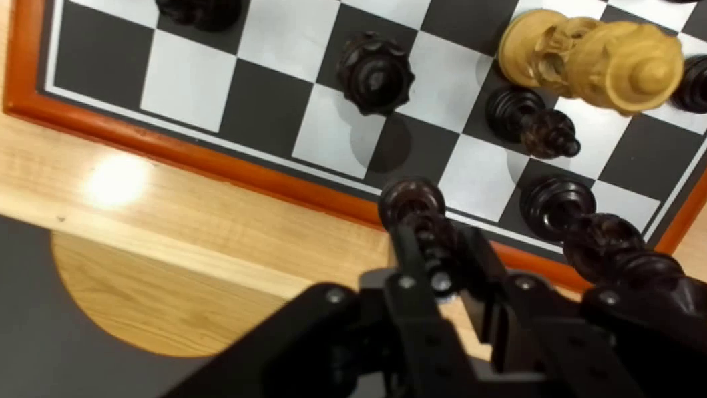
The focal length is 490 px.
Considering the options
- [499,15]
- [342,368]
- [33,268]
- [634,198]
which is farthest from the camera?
[33,268]

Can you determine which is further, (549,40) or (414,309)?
(549,40)

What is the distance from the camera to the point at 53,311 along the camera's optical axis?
136.6 cm

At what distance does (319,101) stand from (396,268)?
13.1cm

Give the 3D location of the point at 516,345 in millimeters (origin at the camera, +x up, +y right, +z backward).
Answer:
(-36, 40, -119)

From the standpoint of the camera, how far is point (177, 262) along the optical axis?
11.85 inches

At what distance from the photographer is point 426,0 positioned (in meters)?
0.23

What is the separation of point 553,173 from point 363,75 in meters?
0.14

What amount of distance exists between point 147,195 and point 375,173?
13.3 centimetres

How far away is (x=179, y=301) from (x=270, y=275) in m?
0.44

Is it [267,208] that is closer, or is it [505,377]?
[505,377]

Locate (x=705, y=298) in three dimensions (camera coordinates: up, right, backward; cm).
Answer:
(-3.4, 12.1, -16.9)

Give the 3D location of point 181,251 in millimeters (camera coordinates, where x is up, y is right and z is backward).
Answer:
(-32, -105, -298)

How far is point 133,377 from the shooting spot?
145.6 cm

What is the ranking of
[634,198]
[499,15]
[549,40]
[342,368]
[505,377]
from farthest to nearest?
[634,198]
[499,15]
[549,40]
[342,368]
[505,377]

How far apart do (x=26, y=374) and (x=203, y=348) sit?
1103 millimetres

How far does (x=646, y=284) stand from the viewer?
17.9 cm

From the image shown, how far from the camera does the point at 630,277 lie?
0.18 metres

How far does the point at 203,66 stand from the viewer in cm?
24.0

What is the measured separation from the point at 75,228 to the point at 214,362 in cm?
24.2

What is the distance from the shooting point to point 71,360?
1439 mm

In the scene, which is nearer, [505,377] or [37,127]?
[505,377]

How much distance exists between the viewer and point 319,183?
0.863ft
